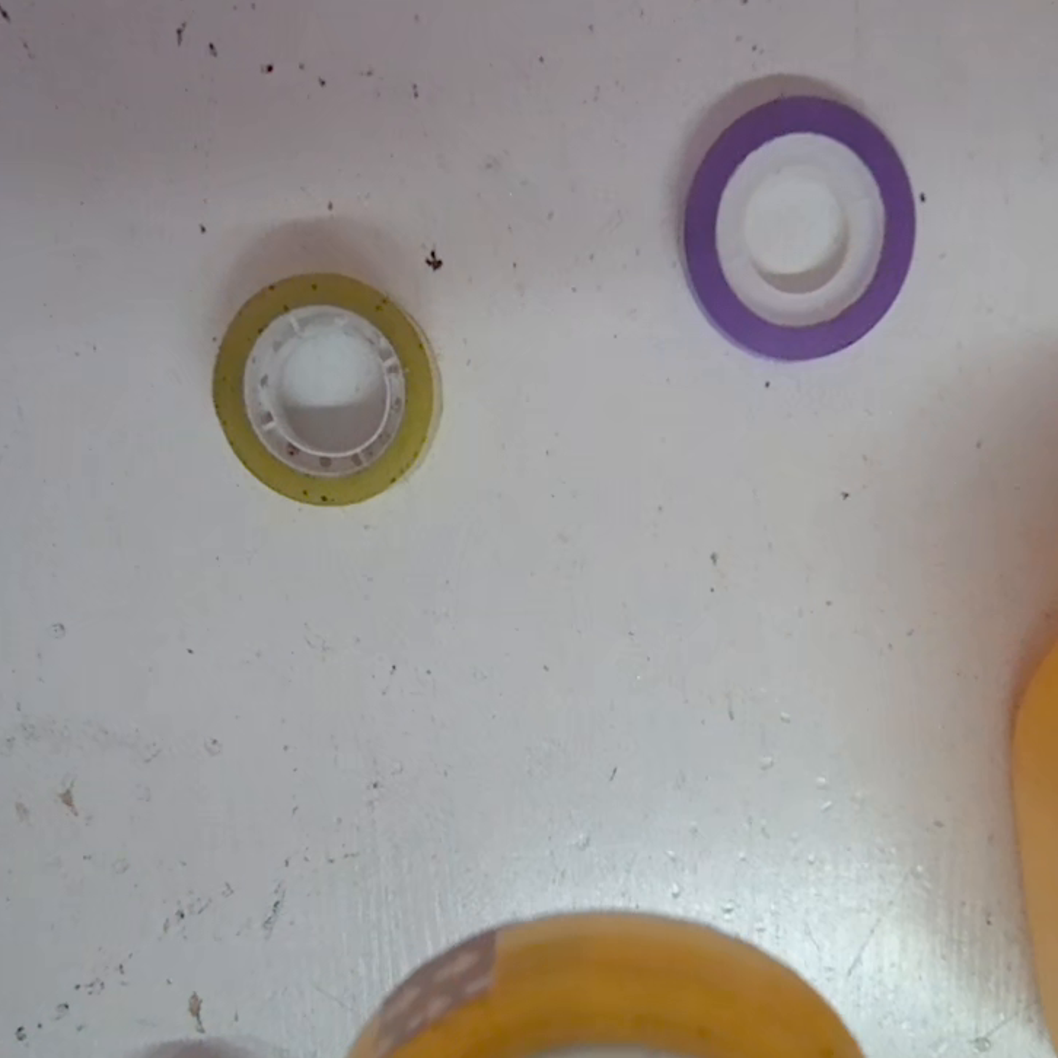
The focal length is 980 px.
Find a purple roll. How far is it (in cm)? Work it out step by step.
Pixel: (803, 200)
Edge pixels: (684, 227), (914, 227)
Size in the image = 914 - 684 = 230 px
Real size ≈ 5.4 cm
Depth = focal length * real size / size in the image = 980 * 5.4 / 230 = 23.0 cm
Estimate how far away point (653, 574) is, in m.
0.248
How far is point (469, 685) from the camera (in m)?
0.251
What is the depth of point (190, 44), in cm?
22.1
